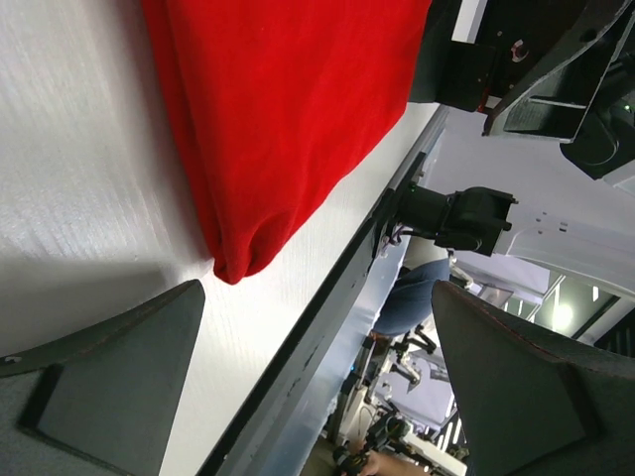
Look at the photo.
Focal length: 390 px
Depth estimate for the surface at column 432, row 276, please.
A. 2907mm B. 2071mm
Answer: B
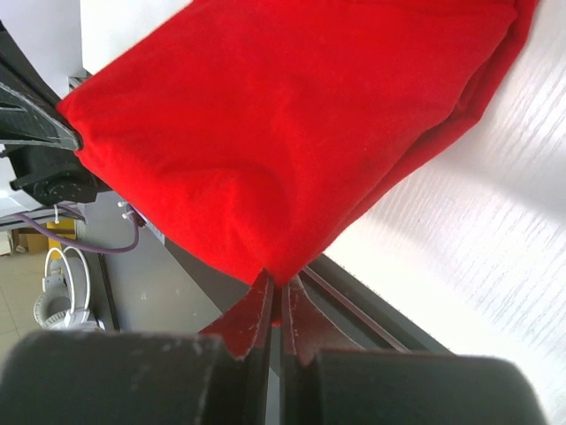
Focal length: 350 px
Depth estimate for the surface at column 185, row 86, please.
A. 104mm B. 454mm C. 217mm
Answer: C
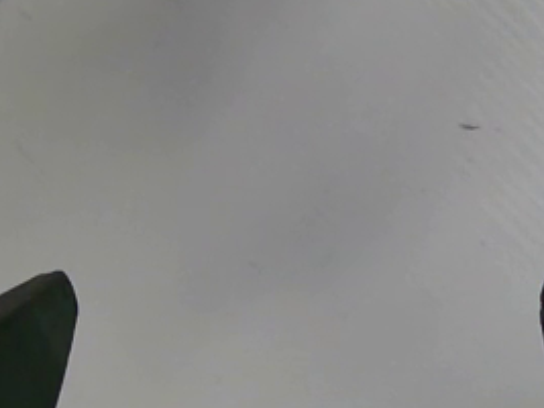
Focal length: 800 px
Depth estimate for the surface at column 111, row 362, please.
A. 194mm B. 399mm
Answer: B
